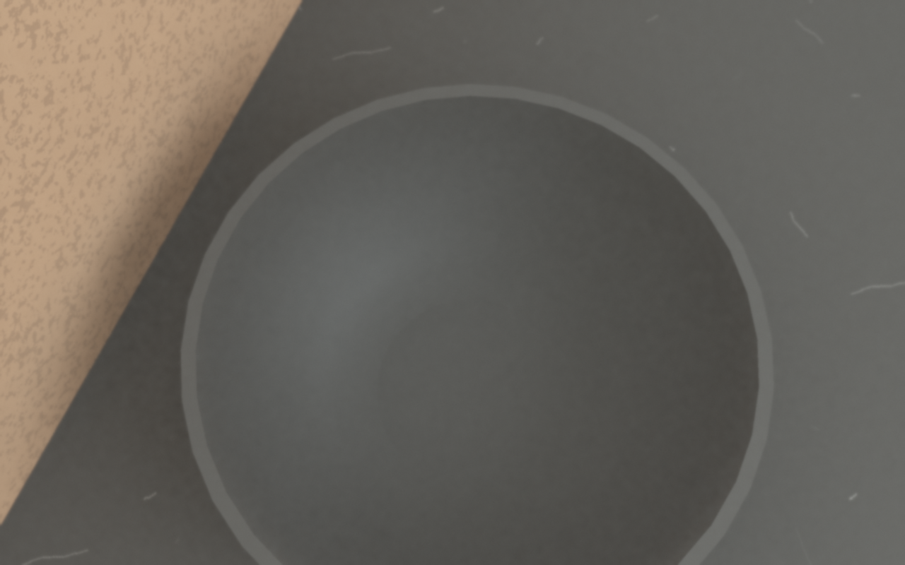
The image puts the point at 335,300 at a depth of twenty-four centimetres.
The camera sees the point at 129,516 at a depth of twenty-four centimetres.
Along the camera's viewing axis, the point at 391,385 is twenty-four centimetres out.
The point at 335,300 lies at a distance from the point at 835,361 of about thirteen centimetres.
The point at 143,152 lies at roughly twenty-three centimetres from the camera.
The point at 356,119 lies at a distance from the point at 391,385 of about seven centimetres.
